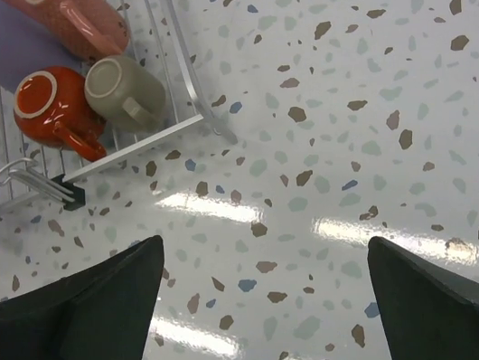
[request] From this camera angle, which side of the beige cup at (121, 90) should you avoid searching to find the lavender tumbler: left or right?
1) left
2) right
[reply] 2
[request] Measuring x from the photo's centre, increasing to the left, is the dish rack at (17, 172)'s horizontal error negative or positive?
1) positive
2) negative
[reply] 1
[request] If this photo were mirrored left to right, would the lavender tumbler end up on the right half?
1) yes
2) no
[reply] 1
